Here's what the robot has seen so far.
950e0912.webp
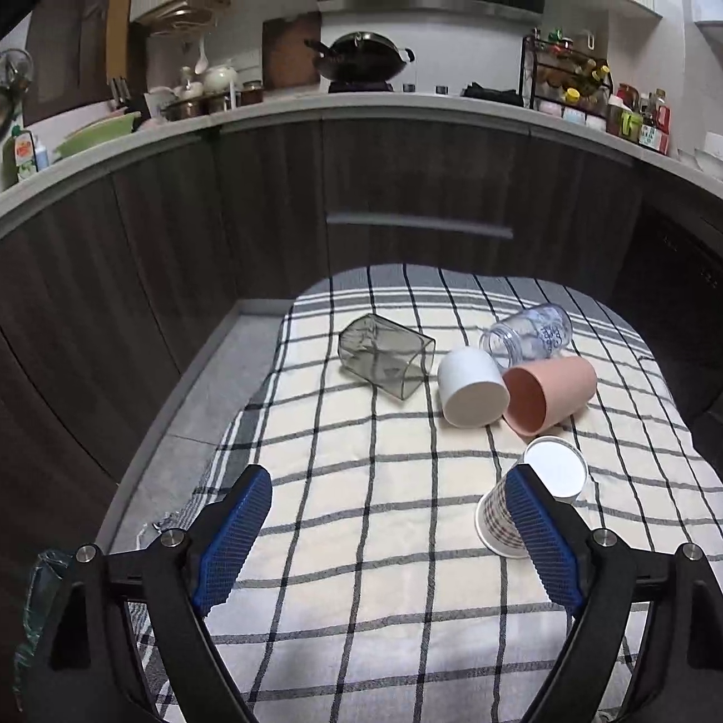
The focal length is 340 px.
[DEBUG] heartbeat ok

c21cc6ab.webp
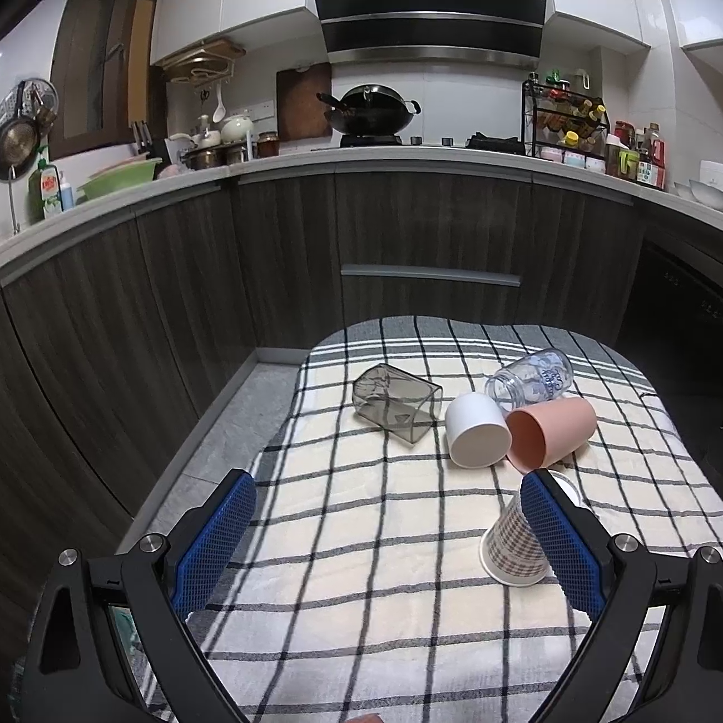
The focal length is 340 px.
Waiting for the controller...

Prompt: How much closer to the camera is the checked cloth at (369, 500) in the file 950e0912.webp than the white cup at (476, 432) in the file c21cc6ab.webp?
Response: 1.9 inches

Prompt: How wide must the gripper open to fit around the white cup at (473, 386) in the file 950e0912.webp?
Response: about 2.6 inches

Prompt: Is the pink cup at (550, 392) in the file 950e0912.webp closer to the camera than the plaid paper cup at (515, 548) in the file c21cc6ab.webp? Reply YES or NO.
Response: NO

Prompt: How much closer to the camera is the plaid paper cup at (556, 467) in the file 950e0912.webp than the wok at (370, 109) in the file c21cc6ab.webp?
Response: 26.7 inches

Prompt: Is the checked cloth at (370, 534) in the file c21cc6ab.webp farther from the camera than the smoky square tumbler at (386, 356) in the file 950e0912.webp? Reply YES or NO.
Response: NO

